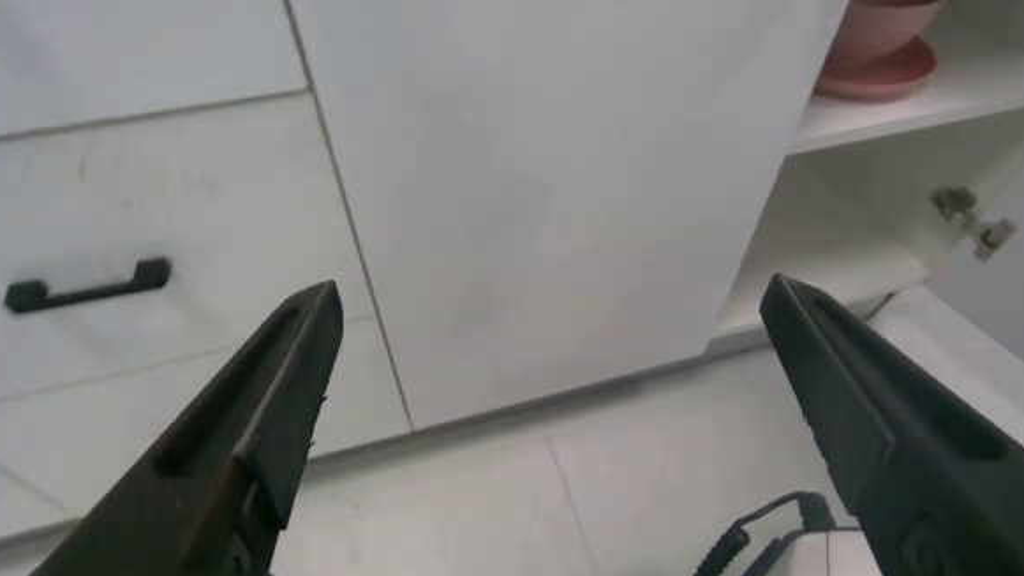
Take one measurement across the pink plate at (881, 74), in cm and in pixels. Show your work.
Real size ≈ 12.3 cm
Opposite edges: (821, 92), (934, 59)
Size in pixels = √((934 − 821)² + (92 − 59)²) = 118 px
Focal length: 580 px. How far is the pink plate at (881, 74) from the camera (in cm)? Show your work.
Distance = focal length × real size ÷ size in pixels = 580 × 12.3 ÷ 118 = 60.5 cm
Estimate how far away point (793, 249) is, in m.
0.828
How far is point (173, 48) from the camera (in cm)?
29.8
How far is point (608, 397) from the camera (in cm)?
81.1
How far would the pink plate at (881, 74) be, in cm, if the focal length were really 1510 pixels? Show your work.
Distance = focal length × real size ÷ size in pixels = 1510 × 12.3 ÷ 118 = 157.4 cm
